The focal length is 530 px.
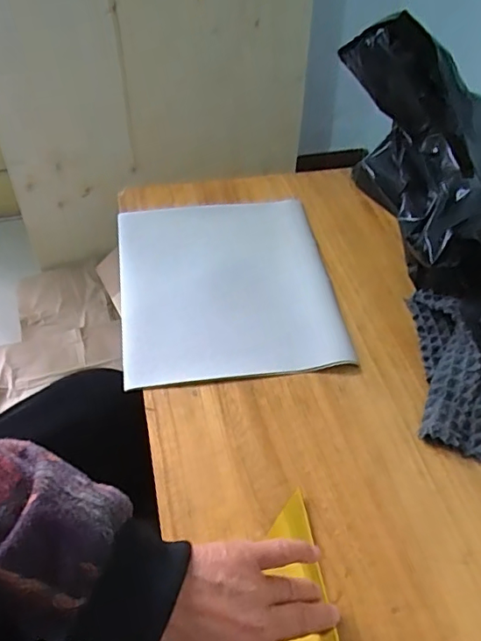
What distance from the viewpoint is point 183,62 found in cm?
114.3

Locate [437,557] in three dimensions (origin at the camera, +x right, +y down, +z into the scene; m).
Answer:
(0.142, 0.172, 0.380)

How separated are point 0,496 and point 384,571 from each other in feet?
0.868

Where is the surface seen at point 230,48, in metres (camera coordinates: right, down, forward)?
(-0.021, -0.540, 1.086)

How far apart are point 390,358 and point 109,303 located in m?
0.719

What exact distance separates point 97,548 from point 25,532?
0.036m

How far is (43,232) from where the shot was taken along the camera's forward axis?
44.95 inches

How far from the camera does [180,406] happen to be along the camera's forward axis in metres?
0.454

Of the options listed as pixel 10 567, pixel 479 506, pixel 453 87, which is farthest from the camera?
pixel 453 87

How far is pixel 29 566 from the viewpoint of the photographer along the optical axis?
25.0 cm

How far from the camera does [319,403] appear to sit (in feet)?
1.529

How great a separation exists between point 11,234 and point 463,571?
44.31 inches

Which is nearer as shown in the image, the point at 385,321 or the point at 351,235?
the point at 385,321

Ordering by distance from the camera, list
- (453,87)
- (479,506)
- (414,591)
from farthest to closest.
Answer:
(453,87), (479,506), (414,591)

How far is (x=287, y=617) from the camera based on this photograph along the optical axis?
0.308 m

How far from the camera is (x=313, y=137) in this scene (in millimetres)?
1289

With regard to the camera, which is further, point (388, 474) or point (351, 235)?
point (351, 235)

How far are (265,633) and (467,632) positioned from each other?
153mm

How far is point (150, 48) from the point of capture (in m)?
1.126

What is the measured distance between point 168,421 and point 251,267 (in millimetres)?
195

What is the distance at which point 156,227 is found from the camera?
594mm

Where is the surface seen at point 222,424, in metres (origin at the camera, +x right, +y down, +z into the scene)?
(-0.016, 0.089, 0.447)

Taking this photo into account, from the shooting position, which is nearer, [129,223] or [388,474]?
[388,474]
